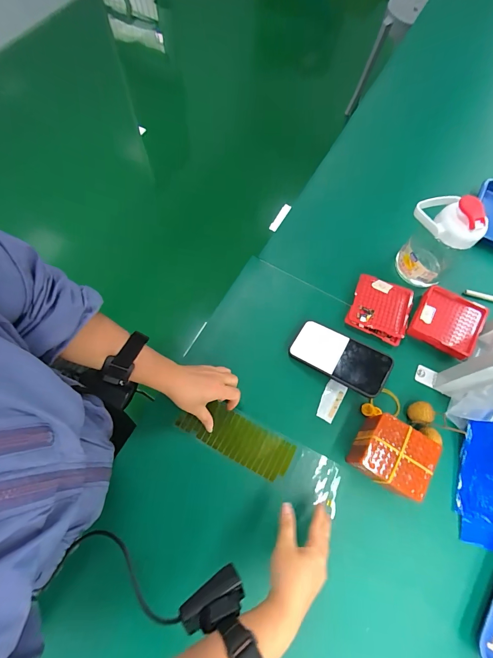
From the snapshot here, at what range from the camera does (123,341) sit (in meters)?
0.41

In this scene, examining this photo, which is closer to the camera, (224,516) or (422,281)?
(224,516)

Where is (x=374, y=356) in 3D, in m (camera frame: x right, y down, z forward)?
(0.205, 0.044, 0.513)

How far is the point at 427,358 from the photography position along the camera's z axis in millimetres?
558

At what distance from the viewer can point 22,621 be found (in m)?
0.23

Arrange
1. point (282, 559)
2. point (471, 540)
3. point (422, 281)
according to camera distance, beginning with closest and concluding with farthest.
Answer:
point (282, 559)
point (471, 540)
point (422, 281)

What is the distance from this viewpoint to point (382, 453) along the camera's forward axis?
0.44m

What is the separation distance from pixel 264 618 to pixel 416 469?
260 mm

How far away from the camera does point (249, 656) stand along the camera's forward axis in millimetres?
294

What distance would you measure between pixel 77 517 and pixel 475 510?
0.56 metres

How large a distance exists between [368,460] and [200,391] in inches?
9.82

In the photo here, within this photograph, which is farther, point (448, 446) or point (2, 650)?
point (448, 446)

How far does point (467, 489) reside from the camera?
488 millimetres

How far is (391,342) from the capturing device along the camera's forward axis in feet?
1.82

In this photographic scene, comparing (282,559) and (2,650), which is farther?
(282,559)

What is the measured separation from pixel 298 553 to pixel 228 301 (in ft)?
1.26

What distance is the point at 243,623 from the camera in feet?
1.05

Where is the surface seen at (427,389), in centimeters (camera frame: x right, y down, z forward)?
(30.4, 10.2, 53.7)

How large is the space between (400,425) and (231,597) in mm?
299

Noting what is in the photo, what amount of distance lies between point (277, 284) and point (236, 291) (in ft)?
0.24

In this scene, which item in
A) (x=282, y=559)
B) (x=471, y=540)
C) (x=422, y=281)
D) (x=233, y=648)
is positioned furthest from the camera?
(x=422, y=281)

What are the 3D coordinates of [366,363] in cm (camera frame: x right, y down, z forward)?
(19.1, 5.5, 51.0)

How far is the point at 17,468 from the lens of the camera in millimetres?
228
